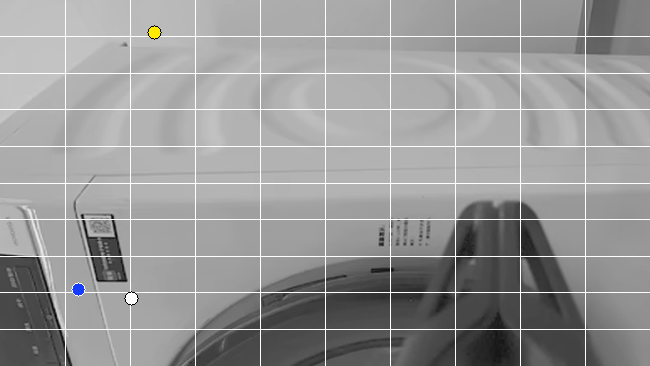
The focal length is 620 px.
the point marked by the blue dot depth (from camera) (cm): 40
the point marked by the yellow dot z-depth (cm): 77
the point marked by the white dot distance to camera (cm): 40
